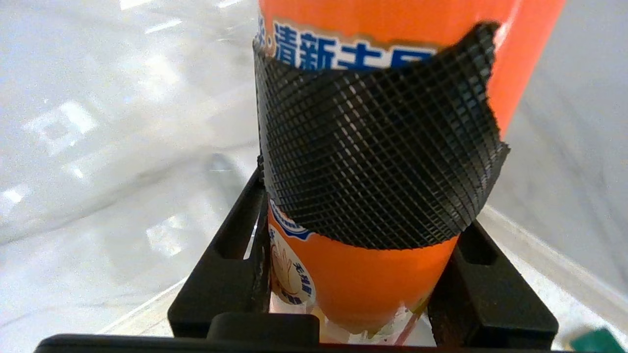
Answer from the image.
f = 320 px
farthest of the spot at pixel (x=6, y=242) and the spot at pixel (x=576, y=233)	the spot at pixel (x=576, y=233)
the spot at pixel (x=511, y=187) z distance from camera	53.1 cm
the spot at pixel (x=575, y=203) behind the spot at pixel (x=102, y=122) (depth)	8.1 cm
camera range to the spot at pixel (x=170, y=120)	40.8 cm
